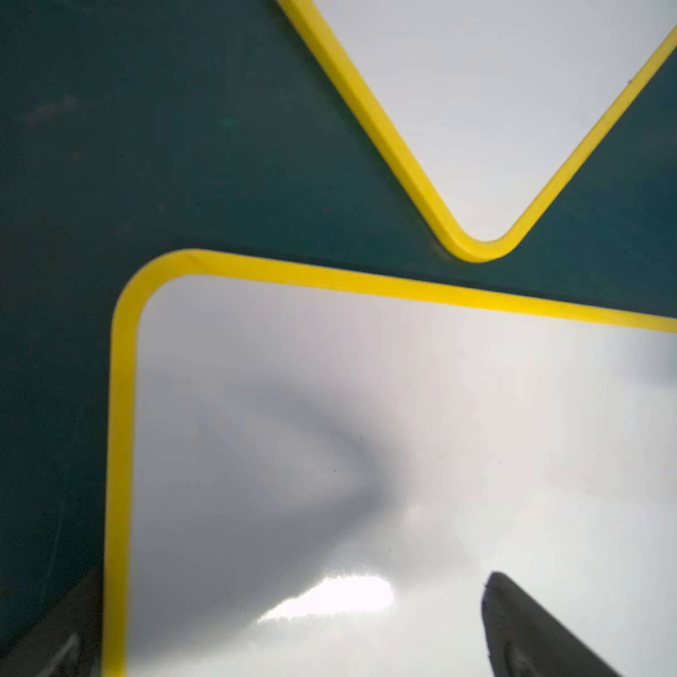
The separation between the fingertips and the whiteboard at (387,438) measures 4.5 centimeters.
